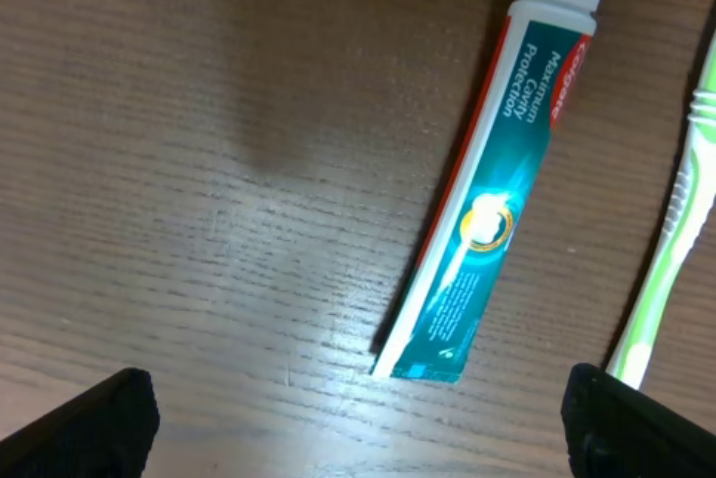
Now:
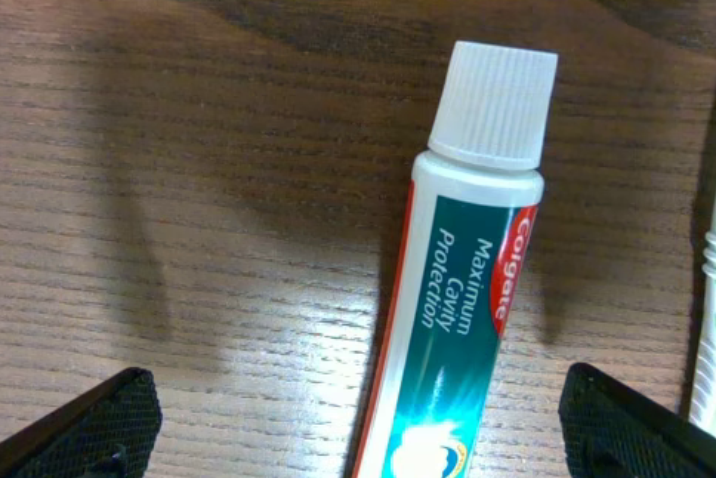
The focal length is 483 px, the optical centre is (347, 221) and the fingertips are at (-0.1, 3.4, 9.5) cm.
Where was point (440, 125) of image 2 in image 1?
out of view
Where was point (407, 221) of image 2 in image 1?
[502, 40]
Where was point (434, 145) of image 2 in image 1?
out of view
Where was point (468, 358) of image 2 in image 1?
[528, 144]
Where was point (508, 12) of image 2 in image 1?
out of view
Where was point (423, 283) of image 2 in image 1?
[509, 83]
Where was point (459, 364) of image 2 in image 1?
[521, 148]
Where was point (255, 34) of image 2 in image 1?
out of view
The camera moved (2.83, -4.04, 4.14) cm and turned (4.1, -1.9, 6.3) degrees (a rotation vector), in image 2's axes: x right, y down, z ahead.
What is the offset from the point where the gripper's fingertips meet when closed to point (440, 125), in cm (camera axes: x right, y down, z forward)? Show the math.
Match in image 1: out of view, so can't triangulate
Depth: about 7.6 cm
Right of the camera = (x - centre x) * depth / focal length = (440 - 347) * 7.6 / 483 = 1.5 cm
Down from the camera = (y - centre y) * depth / focal length = (125 - 221) * 7.6 / 483 = -1.5 cm
From the fingertips = (right, down, depth) - fingertips = (1.5, -1.5, 7.6) - (-0.1, 3.4, 9.5) = (1.6, -4.9, -1.9) cm
Would the fingertips close on that exact spot? no
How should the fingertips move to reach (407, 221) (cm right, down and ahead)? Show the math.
Match in image 1: (502, 40)
Lens distortion: small
Without the rotation = (502, 40) rotated by (-4.1, 1.9, -6.3) degrees = (497, 60)
Parallax in y = 60 - 221 = -161 px
Pixels from centre = 60 - 221 = -161 px
Depth = (focal length * move down - pixels from centre * move ahead) / parallax = (483 * (-4.04) - (-161) * 4.14) / (-161) = (-1951.32 - (-666.54)) / (-161) = -1284.78 / (-161) = 8.0 cm
Right of the camera = (x - centre x) * depth / focal length = (407 - 347) * 8.0 / 483 = 1.0 cm
Down from the camera = (y - centre y) * depth / focal length = (221 - 221) * 8.0 / 483 = 0.0 cm
From the fingertips = (right, down, depth) - fingertips = (1.0, 0.0, 8.0) - (-0.1, 3.4, 9.5) = (1.1, -3.4, -1.5) cm
Would the fingertips close on that exact spot? no
